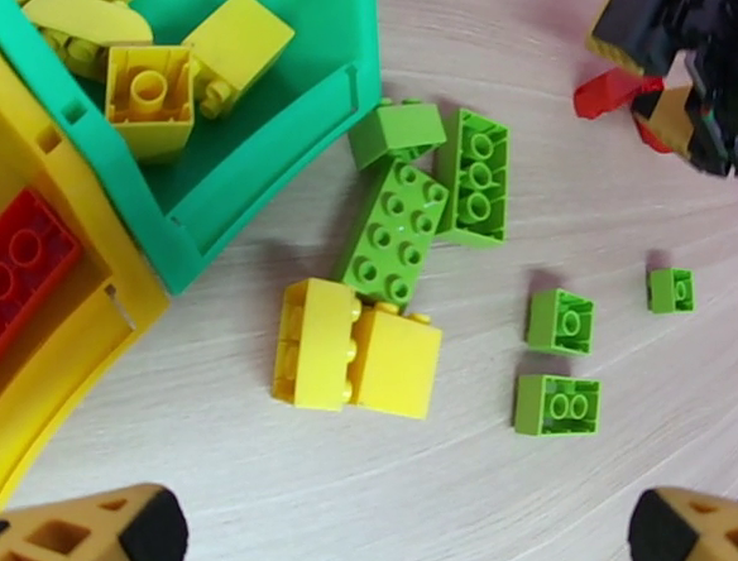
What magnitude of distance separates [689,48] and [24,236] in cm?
30.9

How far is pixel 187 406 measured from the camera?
0.658 ft

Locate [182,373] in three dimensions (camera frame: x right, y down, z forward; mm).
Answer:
(-75, 37, 202)

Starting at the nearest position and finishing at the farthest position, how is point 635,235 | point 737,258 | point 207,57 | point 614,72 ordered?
1. point 207,57
2. point 614,72
3. point 635,235
4. point 737,258

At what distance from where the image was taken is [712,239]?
15.70 inches

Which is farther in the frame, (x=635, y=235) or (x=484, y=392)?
(x=635, y=235)

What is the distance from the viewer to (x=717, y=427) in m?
0.378

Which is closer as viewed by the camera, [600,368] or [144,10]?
[144,10]

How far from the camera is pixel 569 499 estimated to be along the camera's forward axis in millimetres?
285

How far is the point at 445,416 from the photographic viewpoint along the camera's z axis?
0.830ft

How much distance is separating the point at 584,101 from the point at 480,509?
260mm

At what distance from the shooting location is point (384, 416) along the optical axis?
0.239 m

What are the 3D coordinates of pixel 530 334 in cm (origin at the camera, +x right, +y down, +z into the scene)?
(8.6, 2.9, 27.7)

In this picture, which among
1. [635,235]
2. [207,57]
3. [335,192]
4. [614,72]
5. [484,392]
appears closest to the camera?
[207,57]

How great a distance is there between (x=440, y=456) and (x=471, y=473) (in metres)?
0.023

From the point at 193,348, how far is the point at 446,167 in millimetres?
144

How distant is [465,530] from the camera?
25.1cm

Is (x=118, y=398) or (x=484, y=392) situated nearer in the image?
(x=118, y=398)

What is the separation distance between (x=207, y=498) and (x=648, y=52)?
0.293 metres

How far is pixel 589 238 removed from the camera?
12.43 inches

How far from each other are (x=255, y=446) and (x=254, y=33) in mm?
168

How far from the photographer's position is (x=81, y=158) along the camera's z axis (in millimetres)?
122

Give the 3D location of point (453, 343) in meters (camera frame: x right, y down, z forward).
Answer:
(0.041, 0.031, 0.260)
